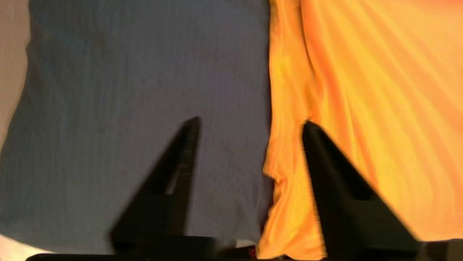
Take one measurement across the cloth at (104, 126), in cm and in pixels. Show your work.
True span ~ 21.8 cm
Edge pixels: (9, 126), (269, 126)
Span in the image = 269 - 9 = 260 px
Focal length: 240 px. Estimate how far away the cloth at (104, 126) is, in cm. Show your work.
Depth = focal length * true span / span in the image = 240 * 21.8 / 260 = 20.1 cm
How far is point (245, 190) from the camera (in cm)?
23.3
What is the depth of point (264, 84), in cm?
23.2
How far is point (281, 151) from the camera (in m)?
0.244
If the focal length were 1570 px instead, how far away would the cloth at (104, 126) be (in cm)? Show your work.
Depth = focal length * true span / span in the image = 1570 * 21.8 / 260 = 131.6 cm
